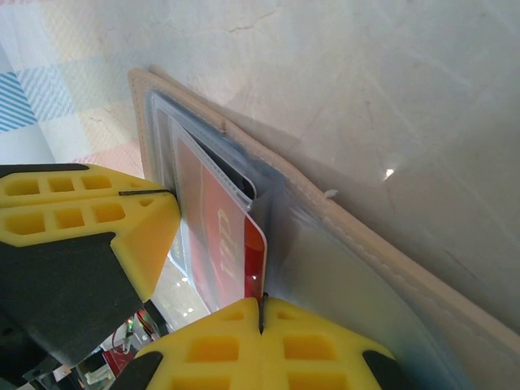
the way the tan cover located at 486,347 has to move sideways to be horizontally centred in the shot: left.
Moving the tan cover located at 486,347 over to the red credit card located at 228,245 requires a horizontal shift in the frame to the left.
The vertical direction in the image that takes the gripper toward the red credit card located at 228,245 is up.
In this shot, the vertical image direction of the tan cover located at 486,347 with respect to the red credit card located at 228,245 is down.
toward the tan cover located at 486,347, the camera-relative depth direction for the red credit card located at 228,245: closer
